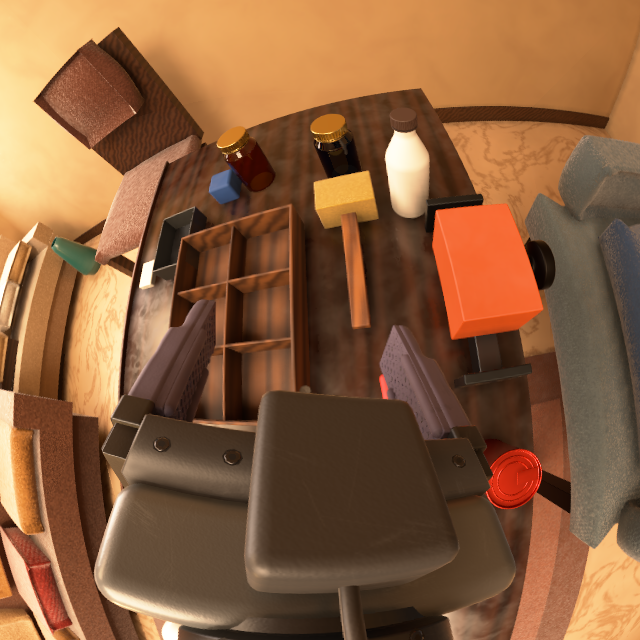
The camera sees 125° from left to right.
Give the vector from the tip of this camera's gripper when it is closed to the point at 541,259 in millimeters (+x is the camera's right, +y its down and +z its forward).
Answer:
(254, -75, 98)

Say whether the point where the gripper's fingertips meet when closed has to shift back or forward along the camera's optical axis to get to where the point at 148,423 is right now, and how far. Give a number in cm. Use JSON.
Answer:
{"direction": "back", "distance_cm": 9.5}

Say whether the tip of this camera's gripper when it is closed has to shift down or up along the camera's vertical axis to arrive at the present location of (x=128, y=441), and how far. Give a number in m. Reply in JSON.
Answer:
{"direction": "down", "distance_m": 0.026}

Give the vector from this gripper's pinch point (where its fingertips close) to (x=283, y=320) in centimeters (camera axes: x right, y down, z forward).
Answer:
(-4.5, -0.7, 27.7)

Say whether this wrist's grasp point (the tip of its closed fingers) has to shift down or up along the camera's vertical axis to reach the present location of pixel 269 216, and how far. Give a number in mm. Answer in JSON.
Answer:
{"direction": "up", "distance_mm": 174}

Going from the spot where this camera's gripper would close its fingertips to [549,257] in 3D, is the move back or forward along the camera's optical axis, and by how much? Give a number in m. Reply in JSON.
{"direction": "forward", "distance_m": 0.091}

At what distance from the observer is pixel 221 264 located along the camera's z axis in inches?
19.81

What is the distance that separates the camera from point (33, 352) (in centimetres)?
150.5

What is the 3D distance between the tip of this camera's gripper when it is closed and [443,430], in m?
0.089

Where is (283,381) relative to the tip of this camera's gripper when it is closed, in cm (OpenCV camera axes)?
(-4.3, 7.9, 25.0)

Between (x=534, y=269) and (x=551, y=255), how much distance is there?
27mm

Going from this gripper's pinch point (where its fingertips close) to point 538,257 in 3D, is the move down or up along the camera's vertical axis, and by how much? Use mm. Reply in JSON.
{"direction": "up", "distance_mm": 78}

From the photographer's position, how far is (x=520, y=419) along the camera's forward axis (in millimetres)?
305

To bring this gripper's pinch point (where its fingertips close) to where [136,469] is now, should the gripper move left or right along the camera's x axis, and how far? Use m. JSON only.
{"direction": "left", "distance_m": 0.032}

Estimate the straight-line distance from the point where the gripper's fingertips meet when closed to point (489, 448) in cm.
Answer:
26.5

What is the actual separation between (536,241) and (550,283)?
0.166ft

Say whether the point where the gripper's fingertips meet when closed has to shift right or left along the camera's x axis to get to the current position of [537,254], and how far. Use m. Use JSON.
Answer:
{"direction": "right", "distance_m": 0.254}

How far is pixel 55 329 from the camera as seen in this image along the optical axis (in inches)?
69.70

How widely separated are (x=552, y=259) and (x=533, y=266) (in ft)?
0.084

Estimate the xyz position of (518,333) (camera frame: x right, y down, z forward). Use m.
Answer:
(0.271, 0.018, 0.336)
